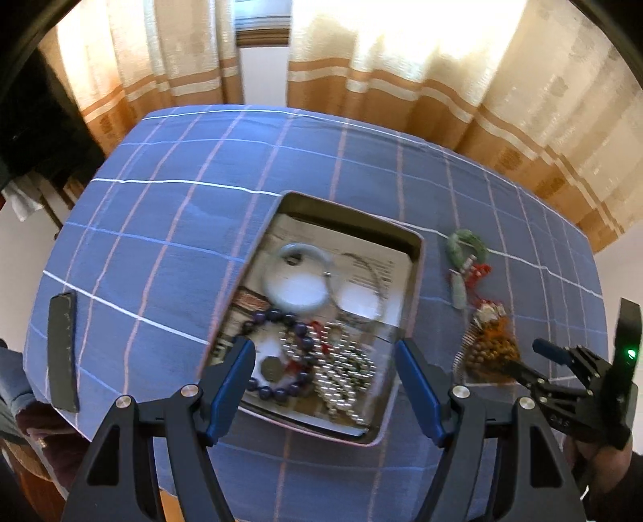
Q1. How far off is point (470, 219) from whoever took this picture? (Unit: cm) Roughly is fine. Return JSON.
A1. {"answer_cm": 31}

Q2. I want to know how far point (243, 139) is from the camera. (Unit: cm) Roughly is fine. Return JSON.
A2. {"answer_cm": 32}

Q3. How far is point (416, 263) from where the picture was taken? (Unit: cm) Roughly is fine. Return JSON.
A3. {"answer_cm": 23}

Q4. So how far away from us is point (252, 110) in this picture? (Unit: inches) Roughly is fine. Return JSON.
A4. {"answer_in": 14}

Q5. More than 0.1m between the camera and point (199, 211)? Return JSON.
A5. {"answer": true}

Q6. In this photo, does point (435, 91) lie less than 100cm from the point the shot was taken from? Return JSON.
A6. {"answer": true}

